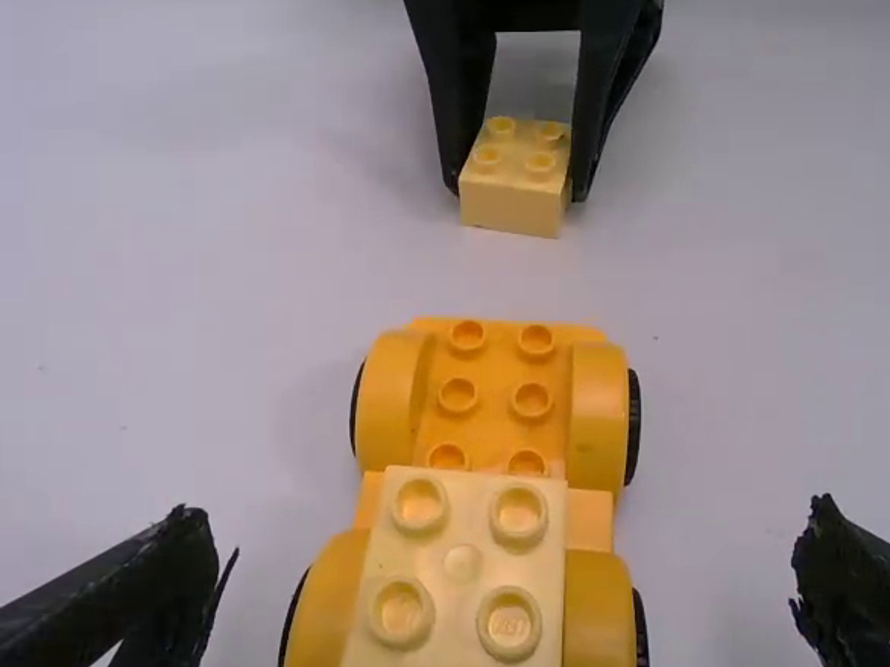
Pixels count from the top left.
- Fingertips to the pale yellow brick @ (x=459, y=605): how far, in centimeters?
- about 1.1 centimetres
